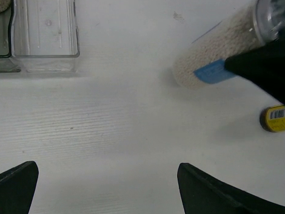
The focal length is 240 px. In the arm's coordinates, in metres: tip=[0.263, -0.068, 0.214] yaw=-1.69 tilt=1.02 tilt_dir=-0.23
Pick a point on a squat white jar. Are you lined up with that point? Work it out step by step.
Squat white jar: at (214, 53)
Where the gripper would land if it went straight down: (88, 167)
Offset right in the image ~ 0.111 m
Offset up in the image ~ 0.110 m
Image right, in the arm's axes = (cos(yaw), sin(yaw)) = (cos(-1.69), sin(-1.69)) = (-0.119, -0.993)
Image up, in the arm's axes = (-sin(yaw), cos(yaw)) = (0.993, -0.119)
Move = offset right * image right + offset up * image up = 0.111 * (-0.119, -0.993) + 0.110 * (0.993, -0.119) = (0.096, -0.123) m
Target = tip + move = (0.263, -0.068) + (0.096, -0.123) = (0.359, -0.191) m
Distance to move = sqrt(0.096**2 + (-0.123)**2) = 0.156 m
Lined up (within 0.02 m)? 0.156 >= 0.02, so no
